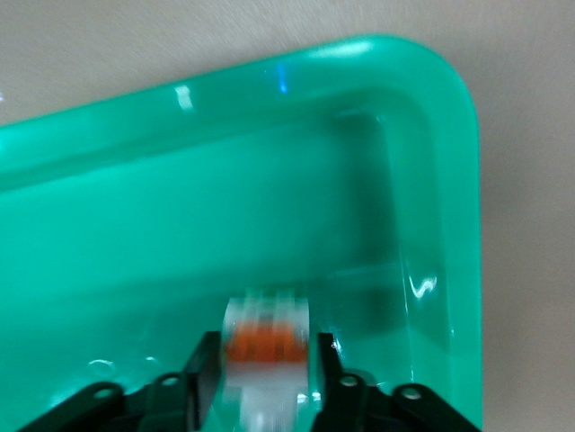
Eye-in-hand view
camera distance difference point (487, 279) vs the green tray at pixel (448, 180) - 0.034 m
the white-bodied orange-faced button at pixel (266, 346) camera distance - 0.146 m
point-to-point distance the white-bodied orange-faced button at pixel (266, 346)–point (560, 170) - 0.147 m
the green tray at pixel (448, 180) to point (81, 166) straight line - 0.153 m
point (308, 78)-point (159, 158) closer to camera - Point (308, 78)
point (81, 166) z distance from camera - 0.146 m
